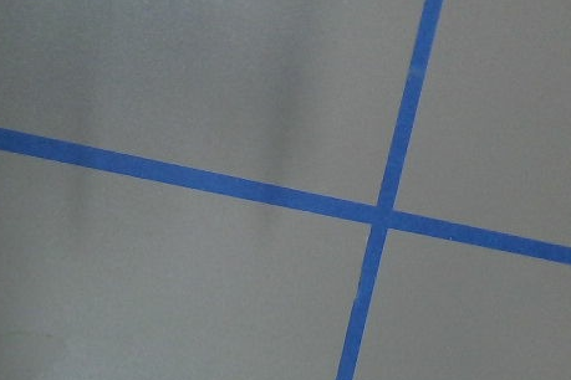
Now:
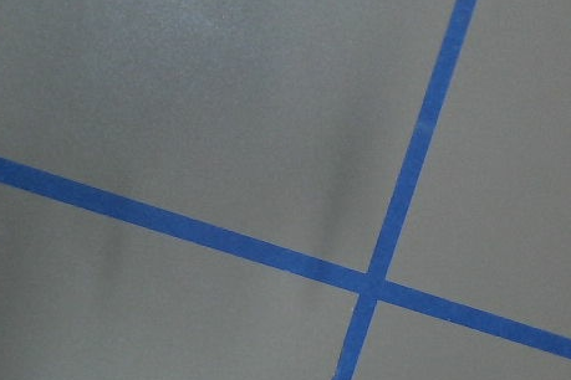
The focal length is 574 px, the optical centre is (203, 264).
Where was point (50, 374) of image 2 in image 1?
[116, 322]
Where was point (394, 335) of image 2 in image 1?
[405, 258]
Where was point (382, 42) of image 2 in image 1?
out of view
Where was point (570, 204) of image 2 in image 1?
[550, 125]
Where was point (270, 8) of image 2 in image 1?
out of view
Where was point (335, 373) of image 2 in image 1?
[357, 295]
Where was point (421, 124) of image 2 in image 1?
[413, 69]
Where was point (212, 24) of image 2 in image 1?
[222, 0]
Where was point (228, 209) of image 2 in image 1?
[252, 164]
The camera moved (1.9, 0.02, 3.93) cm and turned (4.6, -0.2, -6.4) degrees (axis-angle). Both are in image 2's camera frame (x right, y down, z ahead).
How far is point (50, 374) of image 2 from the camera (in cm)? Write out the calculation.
Same point in image 1: (116, 322)
Lens distortion: small
With the camera's turn undone = (116, 322) rotated by (-4.6, 0.2, 6.4) degrees = (109, 359)
Disparity in x = 109 - 50 = 59 px
Pixels from centre = 109 - 203 = -94 px
Depth = (focal length * move right - pixels from centre * move ahead) / disparity = (574 * 1.9 - (-94) * 3.93) / 59 = (1090.6 - (-369.42)) / 59 = 1460.02 / 59 = 24.7 cm
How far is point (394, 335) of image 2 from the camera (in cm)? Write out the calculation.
Same point in image 1: (405, 258)
Lens distortion: small
With the camera's turn undone = (405, 258) rotated by (-4.6, 0.2, 6.4) degrees = (405, 327)
Disparity in x = 405 - 394 = 11 px
Pixels from centre = 405 - 203 = 202 px
Depth = (focal length * move right - pixels from centre * move ahead) / disparity = (574 * 1.9 - 202 * 3.93) / 11 = (1090.6 - 793.86) / 11 = 296.74 / 11 = 27.0 cm
